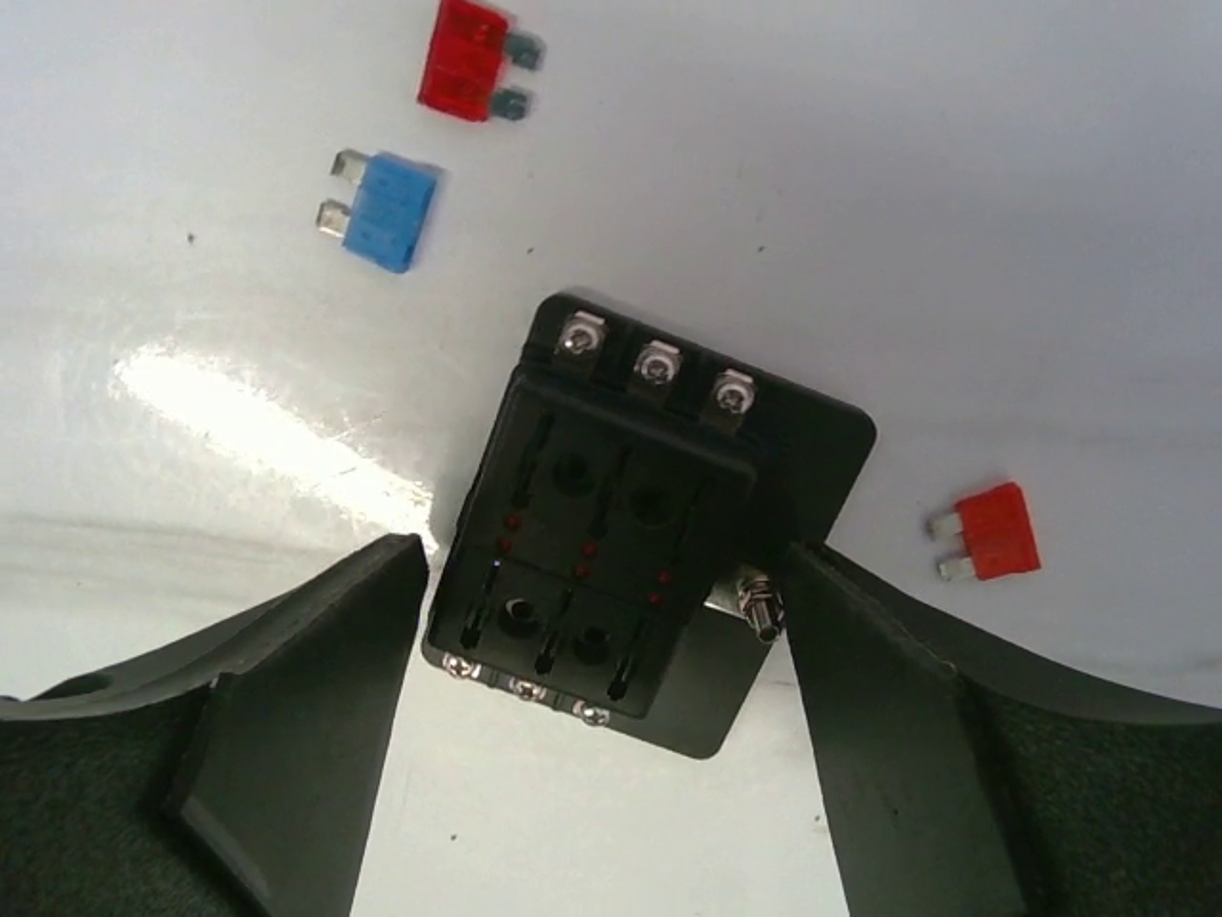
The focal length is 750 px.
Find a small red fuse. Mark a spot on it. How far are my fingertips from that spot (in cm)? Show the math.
Where the fingertips would meet: pixel (587, 554), depth ~ 14.9 cm
Small red fuse: pixel (990, 520), depth ~ 15.3 cm
Ahead = object depth - fingertip depth = 15.3 - 14.9 = 0.4 cm
Right of the fingertips ~ 8.2 cm
Down from the fingertips ~ -0.6 cm
Straight-line distance = sqrt(ahead**2 + right**2 + down**2) = sqrt(0.4**2 + 8.2**2 + (-0.6)**2) = 8.2 cm
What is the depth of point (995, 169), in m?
0.136
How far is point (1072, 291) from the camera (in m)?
0.142
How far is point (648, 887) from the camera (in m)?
0.187
